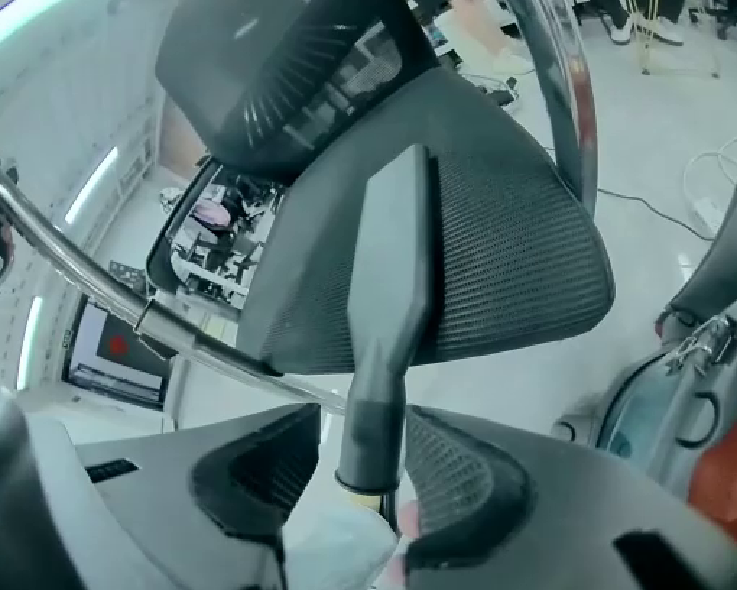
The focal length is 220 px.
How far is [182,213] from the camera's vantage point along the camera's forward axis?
0.35m

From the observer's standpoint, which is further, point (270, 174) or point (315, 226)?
point (270, 174)

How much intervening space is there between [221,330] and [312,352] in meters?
2.76

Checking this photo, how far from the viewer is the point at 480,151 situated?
14.2 cm

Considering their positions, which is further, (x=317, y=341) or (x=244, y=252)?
(x=244, y=252)

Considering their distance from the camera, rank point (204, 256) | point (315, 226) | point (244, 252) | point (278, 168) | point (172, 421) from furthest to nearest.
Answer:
point (172, 421)
point (244, 252)
point (204, 256)
point (278, 168)
point (315, 226)

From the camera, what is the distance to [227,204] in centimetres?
307.2

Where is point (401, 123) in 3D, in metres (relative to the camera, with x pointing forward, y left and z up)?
(0.245, -0.044, 0.225)

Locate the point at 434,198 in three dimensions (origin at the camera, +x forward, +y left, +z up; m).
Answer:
(0.150, -0.048, 0.070)

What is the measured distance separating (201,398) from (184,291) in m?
3.17

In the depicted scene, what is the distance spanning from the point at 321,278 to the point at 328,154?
0.33 metres

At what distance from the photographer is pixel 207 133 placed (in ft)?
1.22

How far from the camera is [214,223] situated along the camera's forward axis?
186.0 cm

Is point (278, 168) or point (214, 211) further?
point (214, 211)

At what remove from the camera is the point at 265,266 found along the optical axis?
386 mm

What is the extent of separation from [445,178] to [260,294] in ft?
1.04

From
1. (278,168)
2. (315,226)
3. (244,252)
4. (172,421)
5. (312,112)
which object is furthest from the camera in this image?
(172,421)

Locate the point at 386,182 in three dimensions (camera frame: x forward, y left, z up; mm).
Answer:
(174, -16, 94)

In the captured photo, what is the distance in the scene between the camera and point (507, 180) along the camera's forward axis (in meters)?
0.12

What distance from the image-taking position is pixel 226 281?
67.05 inches

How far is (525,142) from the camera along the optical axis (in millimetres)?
118

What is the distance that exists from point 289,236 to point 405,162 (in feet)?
0.80

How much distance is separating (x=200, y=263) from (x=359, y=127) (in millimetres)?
2316
